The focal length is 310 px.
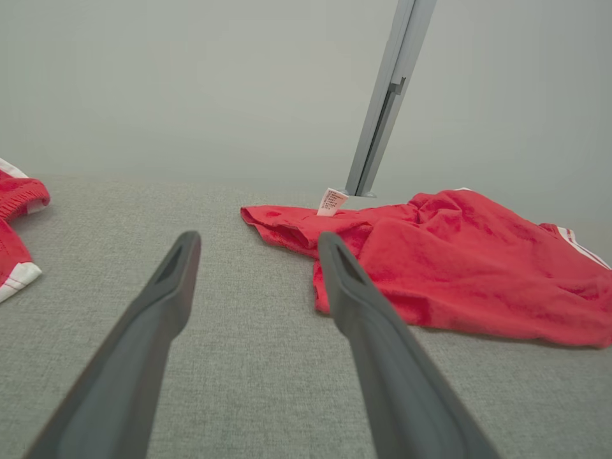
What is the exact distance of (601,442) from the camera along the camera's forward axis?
20.3 cm

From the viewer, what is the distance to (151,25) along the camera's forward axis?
20.65 inches

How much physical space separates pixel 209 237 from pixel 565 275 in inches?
13.68

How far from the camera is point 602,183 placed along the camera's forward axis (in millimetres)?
842

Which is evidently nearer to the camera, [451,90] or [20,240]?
[20,240]

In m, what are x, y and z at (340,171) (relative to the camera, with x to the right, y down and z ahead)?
(0.080, -0.137, 0.742)

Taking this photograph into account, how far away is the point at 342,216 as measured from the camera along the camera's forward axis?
0.31 m

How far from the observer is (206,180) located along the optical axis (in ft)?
2.31

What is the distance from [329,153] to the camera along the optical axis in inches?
28.11

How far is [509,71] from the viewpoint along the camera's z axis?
664 mm

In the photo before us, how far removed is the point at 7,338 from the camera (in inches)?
6.73

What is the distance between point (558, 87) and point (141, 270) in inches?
34.40

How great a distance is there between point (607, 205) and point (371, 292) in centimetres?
112.3

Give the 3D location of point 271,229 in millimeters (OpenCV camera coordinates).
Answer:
(-33, 0, 296)

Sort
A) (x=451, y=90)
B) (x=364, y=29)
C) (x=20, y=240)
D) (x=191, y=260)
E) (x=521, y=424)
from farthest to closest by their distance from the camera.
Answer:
(x=451, y=90)
(x=364, y=29)
(x=20, y=240)
(x=521, y=424)
(x=191, y=260)

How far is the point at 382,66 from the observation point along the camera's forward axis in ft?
2.06

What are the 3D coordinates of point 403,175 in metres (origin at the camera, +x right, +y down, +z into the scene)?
(0.230, -0.130, 0.774)

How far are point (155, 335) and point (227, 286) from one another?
0.18m

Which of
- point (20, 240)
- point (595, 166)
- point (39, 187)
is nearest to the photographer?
point (20, 240)

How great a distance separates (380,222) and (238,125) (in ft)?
1.56

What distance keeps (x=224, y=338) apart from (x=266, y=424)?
59 mm

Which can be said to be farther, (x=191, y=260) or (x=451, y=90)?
(x=451, y=90)

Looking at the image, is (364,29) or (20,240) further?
(364,29)
